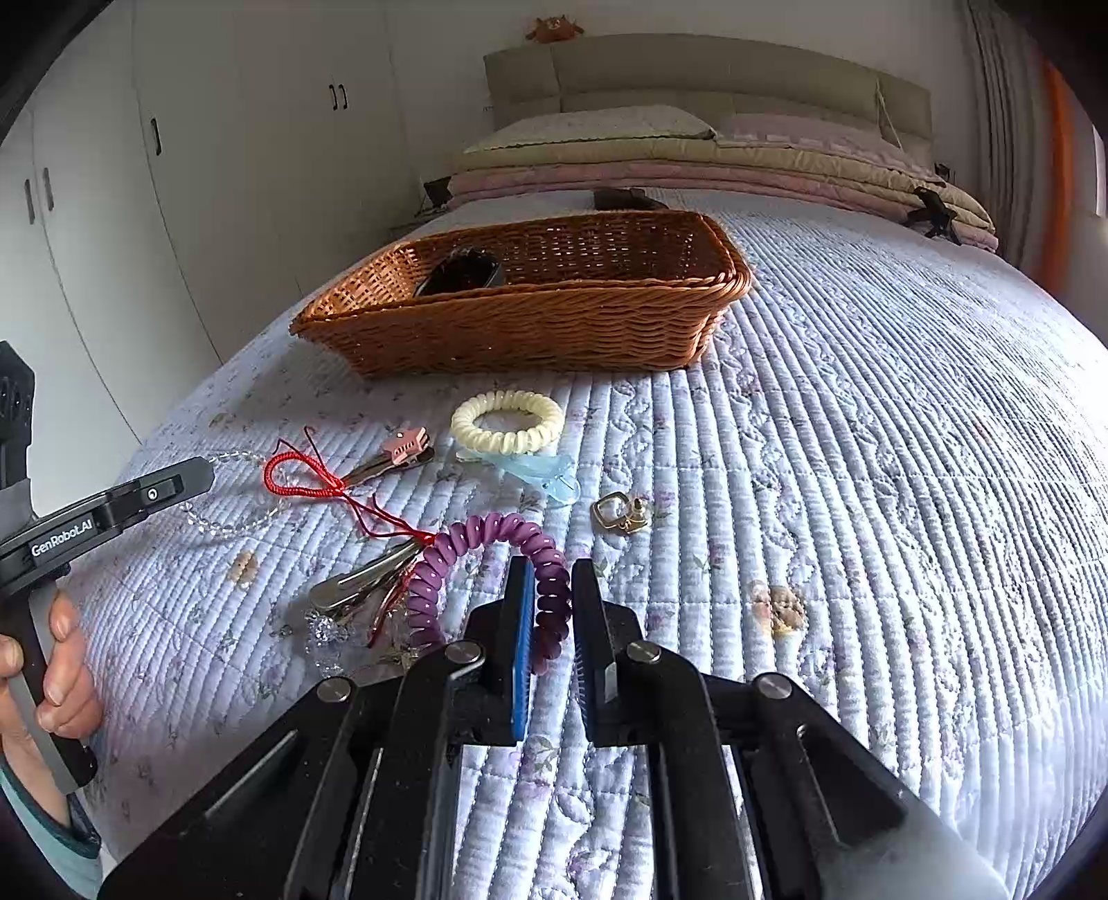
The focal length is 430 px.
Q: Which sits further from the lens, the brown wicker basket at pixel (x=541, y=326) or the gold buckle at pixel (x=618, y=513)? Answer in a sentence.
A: Ranking the gold buckle at pixel (x=618, y=513) and the brown wicker basket at pixel (x=541, y=326) by depth, the farther comes out as the brown wicker basket.
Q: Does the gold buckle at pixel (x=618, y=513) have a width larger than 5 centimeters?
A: nope
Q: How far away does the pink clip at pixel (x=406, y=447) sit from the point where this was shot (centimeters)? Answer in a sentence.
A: Relative to the camera, the pink clip at pixel (x=406, y=447) sits at a depth of 20.1 centimeters.
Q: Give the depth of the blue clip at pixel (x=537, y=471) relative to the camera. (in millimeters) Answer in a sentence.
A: From where the picture was taken, the blue clip at pixel (x=537, y=471) is about 181 millimeters away.
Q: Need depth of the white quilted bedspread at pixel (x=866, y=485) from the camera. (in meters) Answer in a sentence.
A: The distance between the lens and the white quilted bedspread at pixel (x=866, y=485) is 0.157 meters.
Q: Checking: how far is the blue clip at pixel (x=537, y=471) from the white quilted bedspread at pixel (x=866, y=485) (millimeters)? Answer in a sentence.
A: Measured in 3D, the distance from the blue clip at pixel (x=537, y=471) to the white quilted bedspread at pixel (x=866, y=485) is 153 millimeters.
